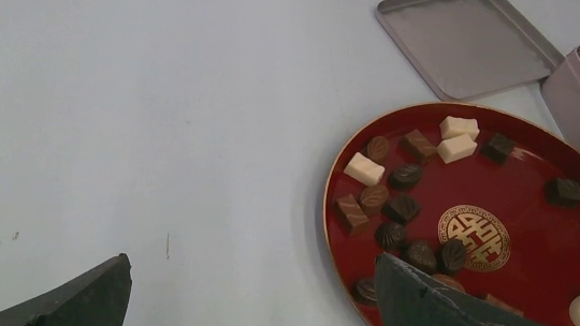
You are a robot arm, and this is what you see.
- Trimming the picture from its left side, which would disappear sooner: the white cube at (453, 127) or the cream-white chocolate at (361, 168)?
[a] the white cube [b] the cream-white chocolate
- [b] the cream-white chocolate
- When the white cube at (453, 127) is pulled away from the cream-white chocolate at (361, 168), which side of the white cube at (453, 127) goes last, right or left?
[a] left [b] right
- [a] left
